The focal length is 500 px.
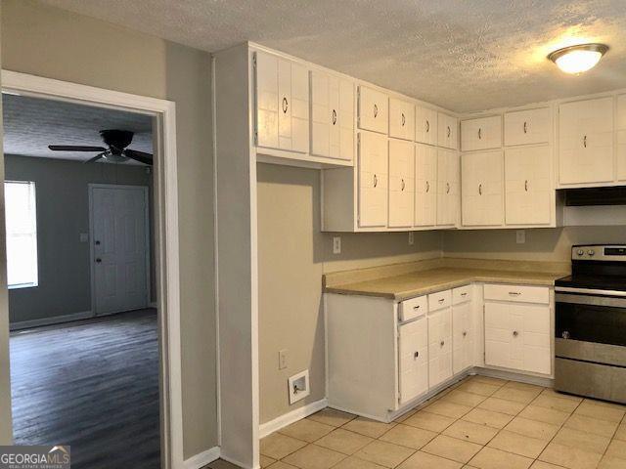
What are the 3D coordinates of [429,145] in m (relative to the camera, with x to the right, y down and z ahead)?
(0.95, -0.73, 4.07)

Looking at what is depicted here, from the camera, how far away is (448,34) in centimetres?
254

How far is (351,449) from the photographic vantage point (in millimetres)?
2873

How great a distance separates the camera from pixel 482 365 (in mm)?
4109

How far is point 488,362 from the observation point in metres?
4.08

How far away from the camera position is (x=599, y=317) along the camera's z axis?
352cm

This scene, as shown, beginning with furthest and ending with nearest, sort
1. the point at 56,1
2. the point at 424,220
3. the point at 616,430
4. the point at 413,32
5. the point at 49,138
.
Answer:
the point at 49,138 → the point at 424,220 → the point at 616,430 → the point at 413,32 → the point at 56,1

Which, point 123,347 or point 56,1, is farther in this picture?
point 123,347

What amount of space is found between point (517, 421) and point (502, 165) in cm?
210

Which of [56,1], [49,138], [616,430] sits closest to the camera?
[56,1]

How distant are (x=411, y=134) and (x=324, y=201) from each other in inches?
36.8

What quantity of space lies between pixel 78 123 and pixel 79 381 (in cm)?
234

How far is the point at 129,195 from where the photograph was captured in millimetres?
7766

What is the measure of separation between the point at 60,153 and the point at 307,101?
472 centimetres

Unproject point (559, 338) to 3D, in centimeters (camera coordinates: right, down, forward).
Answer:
(183, 77, 371)

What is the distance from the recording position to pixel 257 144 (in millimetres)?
2662

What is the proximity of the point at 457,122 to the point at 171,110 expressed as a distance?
2.74 metres

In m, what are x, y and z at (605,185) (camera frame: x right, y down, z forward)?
(2.23, -0.38, 3.81)

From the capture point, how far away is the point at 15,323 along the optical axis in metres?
6.59

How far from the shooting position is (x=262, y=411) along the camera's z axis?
308 cm

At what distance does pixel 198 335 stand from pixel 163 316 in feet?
0.80

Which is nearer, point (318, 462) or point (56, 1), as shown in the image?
point (56, 1)

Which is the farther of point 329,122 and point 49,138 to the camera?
point 49,138
